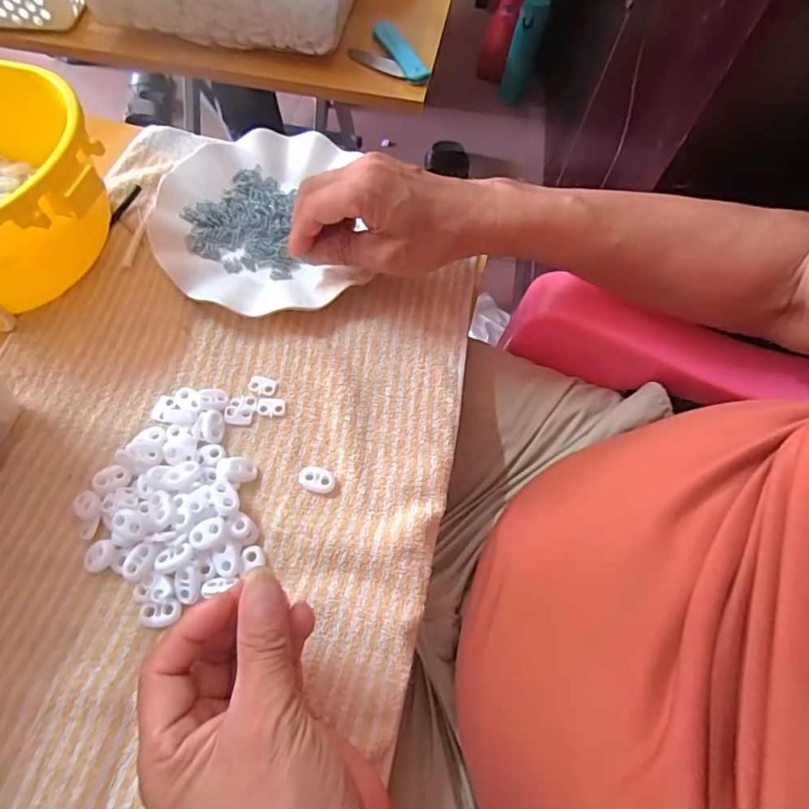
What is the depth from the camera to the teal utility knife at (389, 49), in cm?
55.6
